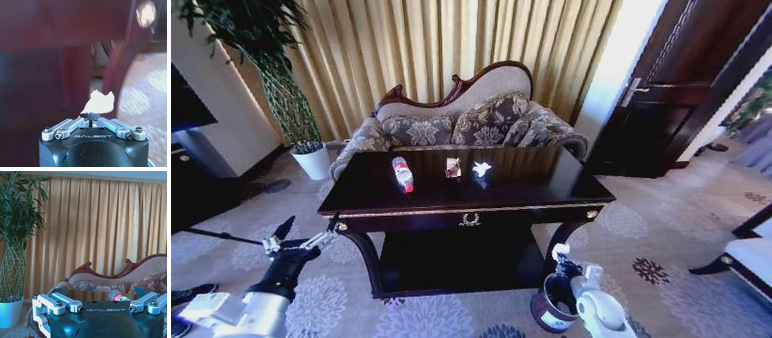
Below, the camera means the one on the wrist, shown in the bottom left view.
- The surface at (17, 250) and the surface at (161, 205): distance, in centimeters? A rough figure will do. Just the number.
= 255
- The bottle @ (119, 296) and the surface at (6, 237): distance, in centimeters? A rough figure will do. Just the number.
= 181
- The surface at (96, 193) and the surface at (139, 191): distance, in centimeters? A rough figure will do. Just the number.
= 79
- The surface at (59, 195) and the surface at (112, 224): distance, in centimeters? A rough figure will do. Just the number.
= 111
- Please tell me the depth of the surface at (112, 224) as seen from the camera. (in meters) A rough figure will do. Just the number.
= 2.55
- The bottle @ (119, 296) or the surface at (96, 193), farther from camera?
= surface at (96, 193)
